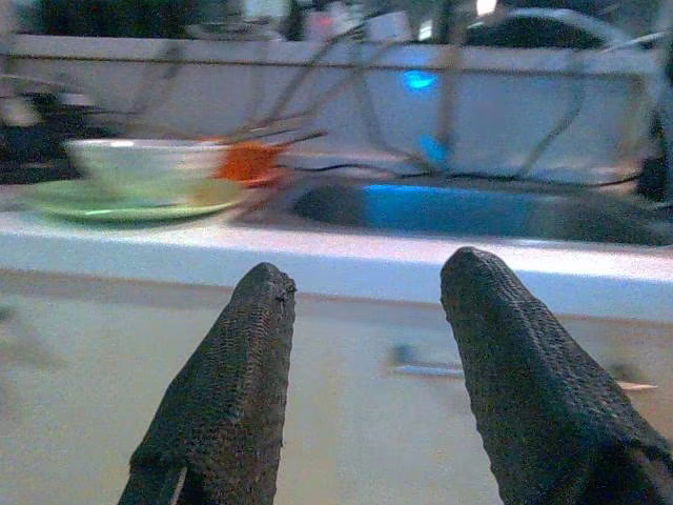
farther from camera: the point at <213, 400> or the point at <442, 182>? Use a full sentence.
Depth comparison of the point at <213, 400> and the point at <442, 182>: the farther is the point at <442, 182>.
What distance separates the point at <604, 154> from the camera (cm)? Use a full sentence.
In camera coordinates, the point at <604, 154> has a depth of 82 centimeters.
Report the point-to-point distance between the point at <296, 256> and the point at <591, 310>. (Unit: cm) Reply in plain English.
Straight-line distance, the point at <296, 256> to the point at <591, 310>: 26 centimeters.
